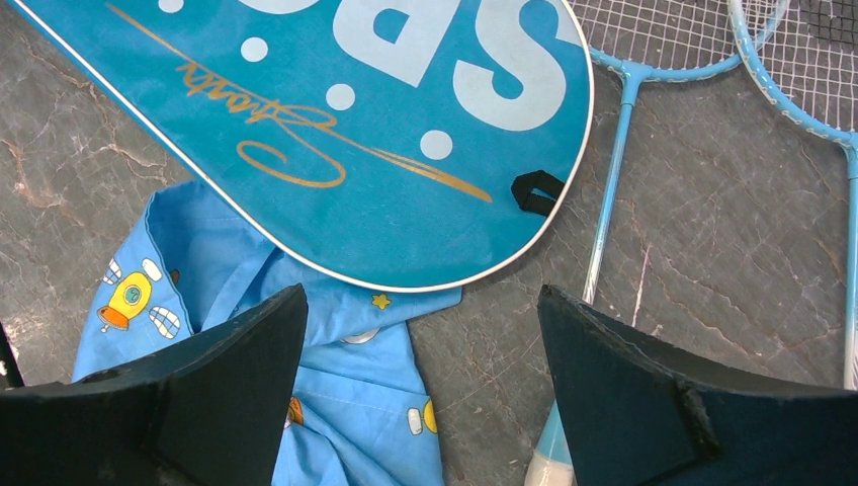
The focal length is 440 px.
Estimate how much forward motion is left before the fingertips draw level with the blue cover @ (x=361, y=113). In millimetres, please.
164 mm

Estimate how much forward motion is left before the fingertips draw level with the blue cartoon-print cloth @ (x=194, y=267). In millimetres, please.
82 mm

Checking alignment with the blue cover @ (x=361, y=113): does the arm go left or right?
left

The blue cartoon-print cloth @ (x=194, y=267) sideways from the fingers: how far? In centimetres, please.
left by 14.6 cm

